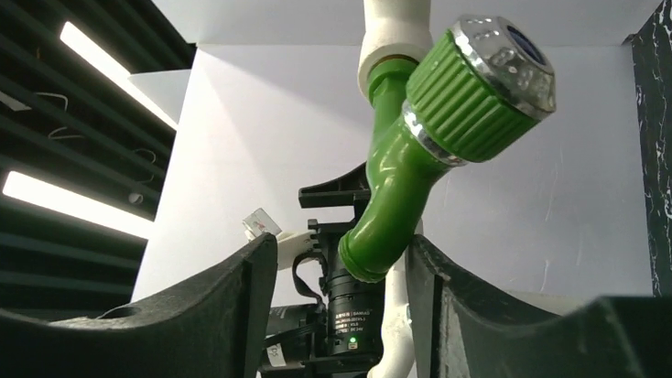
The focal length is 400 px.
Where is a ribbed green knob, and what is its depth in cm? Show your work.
Location: (480, 89)
Opposite edges: (432, 139), (530, 41)
Span in the image = √((530 − 432)² + (139 − 41)²) = 139 px
Physical span ≈ 3.8 cm
Depth = focal length × physical span ÷ span in the image = 400 × 3.8 ÷ 139 = 10.9 cm
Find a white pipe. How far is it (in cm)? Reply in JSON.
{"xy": [387, 374], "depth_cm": 24.7}
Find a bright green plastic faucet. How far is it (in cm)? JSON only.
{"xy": [458, 104], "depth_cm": 10.7}
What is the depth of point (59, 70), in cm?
204.5
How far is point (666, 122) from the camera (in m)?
0.606
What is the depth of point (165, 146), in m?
2.579
